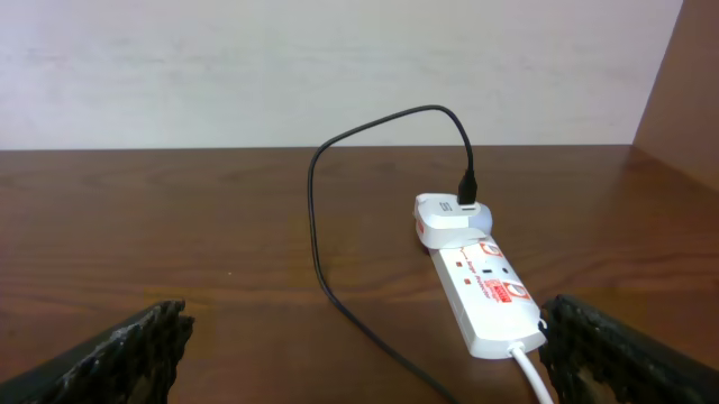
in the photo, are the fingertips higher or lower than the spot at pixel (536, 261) In the photo, the fingertips appear lower than the spot at pixel (536, 261).
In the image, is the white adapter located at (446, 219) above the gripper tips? Yes.
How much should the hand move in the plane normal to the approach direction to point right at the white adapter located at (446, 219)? Shift 8.3 cm right and 8.7 cm down.
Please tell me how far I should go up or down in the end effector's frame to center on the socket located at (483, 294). It's 12.3 cm down in the gripper's frame.
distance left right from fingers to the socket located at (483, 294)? For the socket located at (483, 294): 10.3 cm right.
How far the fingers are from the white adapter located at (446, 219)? Estimated at 26.2 cm.
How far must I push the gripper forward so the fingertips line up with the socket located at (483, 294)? Around 16.8 cm to go.
